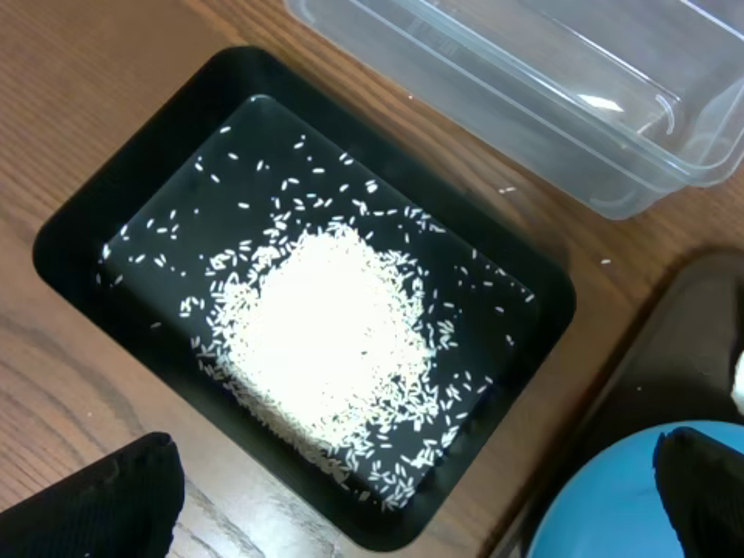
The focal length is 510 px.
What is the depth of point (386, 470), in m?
0.300
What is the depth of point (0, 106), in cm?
34.0
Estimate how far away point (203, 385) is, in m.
0.303
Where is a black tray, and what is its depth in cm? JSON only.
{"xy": [245, 109], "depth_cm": 34.4}
